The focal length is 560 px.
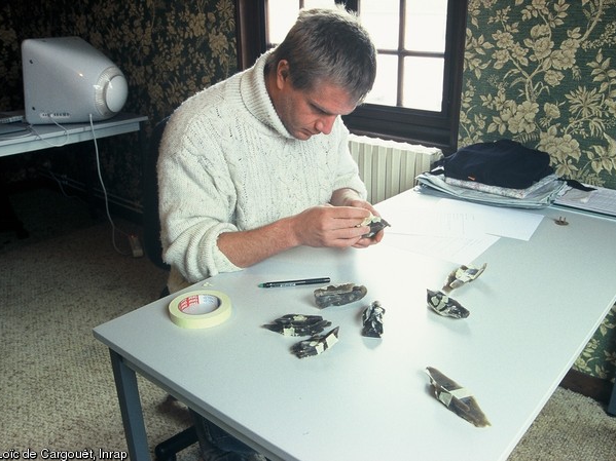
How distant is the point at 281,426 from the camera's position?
0.76m

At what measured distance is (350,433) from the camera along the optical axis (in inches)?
29.4

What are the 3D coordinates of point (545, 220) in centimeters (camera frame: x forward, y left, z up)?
(149, -63, 3)

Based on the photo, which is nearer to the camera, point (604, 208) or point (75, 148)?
point (604, 208)

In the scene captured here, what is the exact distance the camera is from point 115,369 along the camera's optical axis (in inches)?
40.3

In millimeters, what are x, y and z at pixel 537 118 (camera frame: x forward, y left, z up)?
(1761, -722, 353)

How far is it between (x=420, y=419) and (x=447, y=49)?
1589mm

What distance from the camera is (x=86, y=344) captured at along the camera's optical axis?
7.38ft

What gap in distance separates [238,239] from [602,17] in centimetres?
121

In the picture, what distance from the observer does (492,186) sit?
5.37 ft

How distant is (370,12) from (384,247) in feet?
4.21

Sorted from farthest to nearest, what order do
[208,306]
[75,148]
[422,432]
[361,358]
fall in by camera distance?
[75,148]
[208,306]
[361,358]
[422,432]

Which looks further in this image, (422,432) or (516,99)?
(516,99)

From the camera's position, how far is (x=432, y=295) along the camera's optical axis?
1.07 meters

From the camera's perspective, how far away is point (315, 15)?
118cm

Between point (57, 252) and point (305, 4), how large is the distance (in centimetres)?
187

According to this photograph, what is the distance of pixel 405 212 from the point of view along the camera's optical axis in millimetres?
1577

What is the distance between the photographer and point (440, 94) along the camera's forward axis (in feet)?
6.96

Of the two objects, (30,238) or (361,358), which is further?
(30,238)

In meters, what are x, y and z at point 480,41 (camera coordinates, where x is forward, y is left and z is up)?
(1.81, -0.56, 0.61)

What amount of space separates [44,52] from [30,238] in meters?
1.12

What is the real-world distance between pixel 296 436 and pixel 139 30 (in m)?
2.72

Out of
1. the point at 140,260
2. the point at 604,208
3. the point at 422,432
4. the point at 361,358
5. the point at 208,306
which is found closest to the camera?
the point at 422,432
